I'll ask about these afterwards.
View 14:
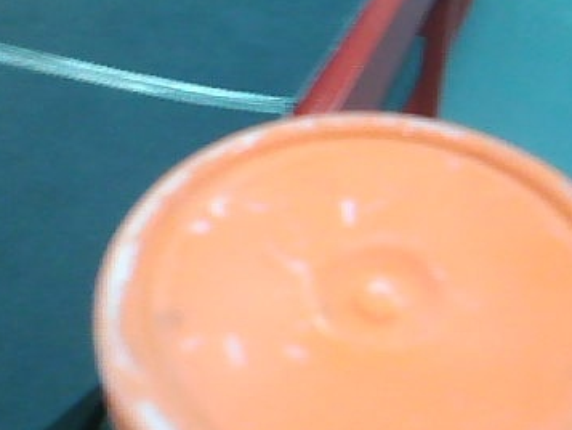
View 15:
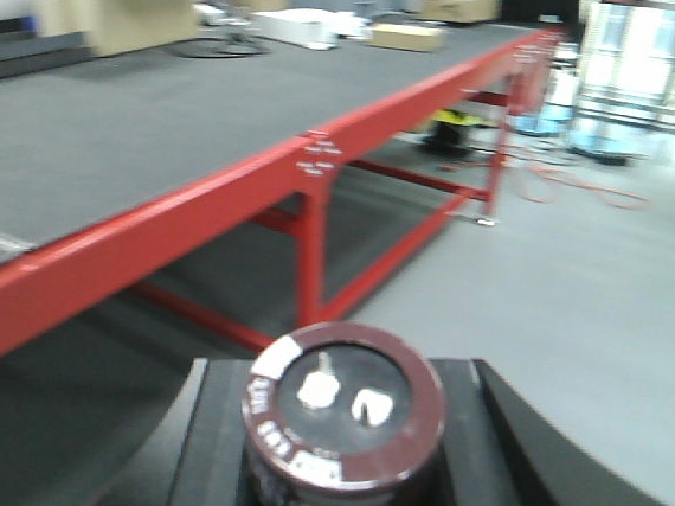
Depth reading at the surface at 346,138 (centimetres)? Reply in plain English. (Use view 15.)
The distance between the lens and the surface at 346,138 is 100.7 centimetres.
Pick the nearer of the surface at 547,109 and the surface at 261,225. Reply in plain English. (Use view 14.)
Between the surface at 547,109 and the surface at 261,225, the one more in the foreground is the surface at 261,225.
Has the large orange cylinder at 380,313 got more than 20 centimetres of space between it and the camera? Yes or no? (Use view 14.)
no
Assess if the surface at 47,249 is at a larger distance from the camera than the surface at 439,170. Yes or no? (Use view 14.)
yes
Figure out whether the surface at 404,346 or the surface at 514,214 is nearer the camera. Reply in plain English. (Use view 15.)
Between the surface at 514,214 and the surface at 404,346, the one more in the foreground is the surface at 404,346.
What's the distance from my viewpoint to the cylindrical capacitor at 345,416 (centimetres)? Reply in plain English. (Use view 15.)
From where the picture was taken, the cylindrical capacitor at 345,416 is about 9.4 centimetres away.
